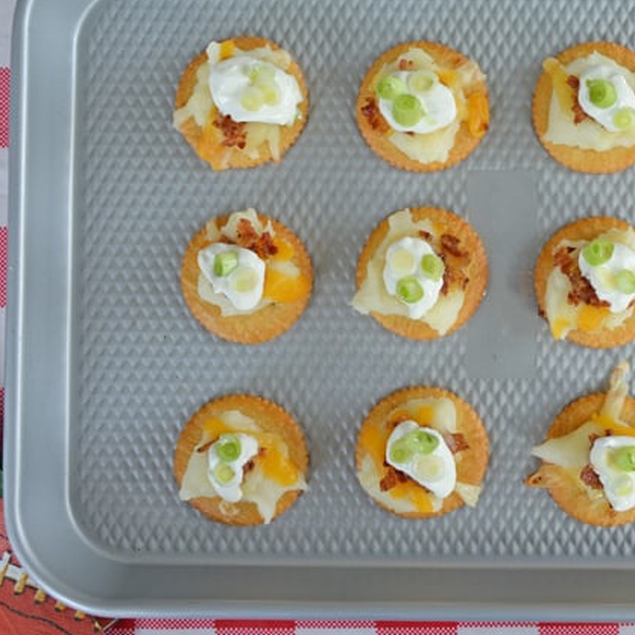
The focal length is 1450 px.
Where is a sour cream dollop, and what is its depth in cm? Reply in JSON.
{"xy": [252, 88], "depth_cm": 48.9}
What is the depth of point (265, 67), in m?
0.491
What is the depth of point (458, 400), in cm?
50.2
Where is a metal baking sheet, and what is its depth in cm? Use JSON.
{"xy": [514, 196], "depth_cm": 50.8}
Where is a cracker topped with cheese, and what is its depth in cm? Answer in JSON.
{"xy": [606, 458], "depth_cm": 48.3}
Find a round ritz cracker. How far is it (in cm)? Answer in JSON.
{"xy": [576, 486], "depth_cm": 49.7}
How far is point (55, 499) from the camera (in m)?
0.503
